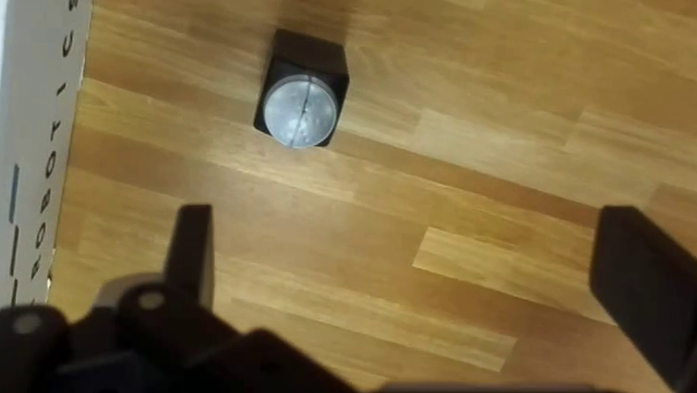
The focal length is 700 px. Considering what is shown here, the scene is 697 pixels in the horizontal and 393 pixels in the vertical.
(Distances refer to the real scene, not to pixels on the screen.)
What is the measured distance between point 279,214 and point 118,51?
124 mm

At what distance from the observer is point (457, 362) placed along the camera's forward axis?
1.452 feet

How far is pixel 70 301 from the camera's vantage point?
413 millimetres

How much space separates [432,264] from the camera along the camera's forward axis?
0.409m

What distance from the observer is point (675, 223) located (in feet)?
1.319

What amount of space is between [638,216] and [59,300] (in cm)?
35.4

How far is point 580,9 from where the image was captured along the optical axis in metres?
0.343

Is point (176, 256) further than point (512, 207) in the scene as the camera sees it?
No

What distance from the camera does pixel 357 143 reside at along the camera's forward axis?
0.371m

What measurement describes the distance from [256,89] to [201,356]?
27.1 centimetres

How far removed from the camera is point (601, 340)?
439mm

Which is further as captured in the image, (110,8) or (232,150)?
(232,150)

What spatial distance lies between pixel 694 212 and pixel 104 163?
1.049 ft

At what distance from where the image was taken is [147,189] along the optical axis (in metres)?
0.378

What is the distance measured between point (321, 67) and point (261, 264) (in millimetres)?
148

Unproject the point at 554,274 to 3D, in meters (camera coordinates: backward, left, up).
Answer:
(-0.415, -0.115, -0.044)

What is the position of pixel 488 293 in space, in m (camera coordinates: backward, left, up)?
(-0.419, -0.079, -0.055)

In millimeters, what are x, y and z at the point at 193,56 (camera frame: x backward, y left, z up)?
(-345, 79, 71)

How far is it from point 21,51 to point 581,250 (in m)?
0.309

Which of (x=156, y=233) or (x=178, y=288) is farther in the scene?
(x=156, y=233)

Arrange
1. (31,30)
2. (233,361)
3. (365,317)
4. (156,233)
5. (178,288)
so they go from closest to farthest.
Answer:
(233,361)
(178,288)
(31,30)
(156,233)
(365,317)

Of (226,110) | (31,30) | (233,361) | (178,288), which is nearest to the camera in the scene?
(233,361)

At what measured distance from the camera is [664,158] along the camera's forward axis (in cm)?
38.3
